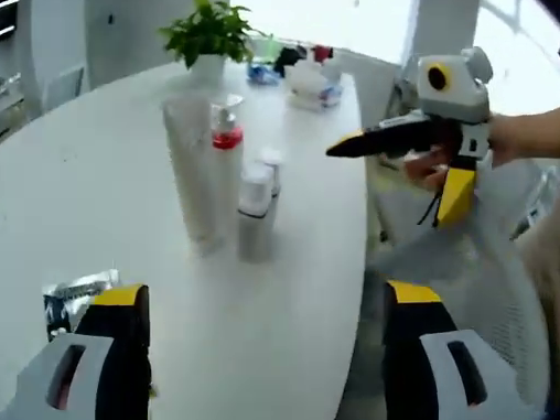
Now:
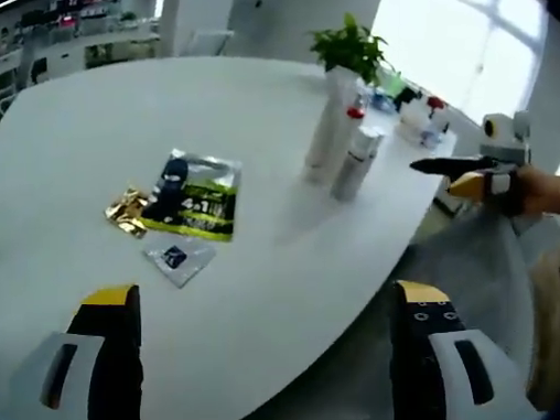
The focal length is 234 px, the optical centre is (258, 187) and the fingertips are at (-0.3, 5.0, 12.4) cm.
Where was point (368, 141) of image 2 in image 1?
[261, 189]
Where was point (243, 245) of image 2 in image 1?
[169, 390]
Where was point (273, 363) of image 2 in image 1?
out of view
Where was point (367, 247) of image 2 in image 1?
[317, 313]
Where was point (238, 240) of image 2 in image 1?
[162, 391]
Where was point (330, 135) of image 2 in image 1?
[202, 192]
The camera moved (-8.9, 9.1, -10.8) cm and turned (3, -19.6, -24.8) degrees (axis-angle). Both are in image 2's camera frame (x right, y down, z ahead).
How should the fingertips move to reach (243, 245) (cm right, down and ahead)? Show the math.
Match in image 1: (169, 390)
Lens distortion: too large to triangulate
Depth by eye ≈ 26.8 cm
Right of the camera ≈ -1.8 cm
Down from the camera ≈ 6.8 cm
Offset = (right, down, depth) - fingertips = (-1.8, 6.8, 26.8) - (-0.3, 5.0, 12.4) = (-1.5, 1.8, 14.4) cm
If I closed now, would that point be between the fingertips? no
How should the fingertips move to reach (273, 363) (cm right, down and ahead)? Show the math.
Match in image 1: out of view, so can't triangulate
Depth by eye ≈ 16.9 cm
Right of the camera ≈ 1.4 cm
Down from the camera ≈ 16.1 cm
Offset = (right, down, depth) - fingertips = (1.4, 16.1, 16.9) - (-0.3, 5.0, 12.4) = (1.7, 11.1, 4.5) cm
If I closed now, would that point be between the fingertips? no
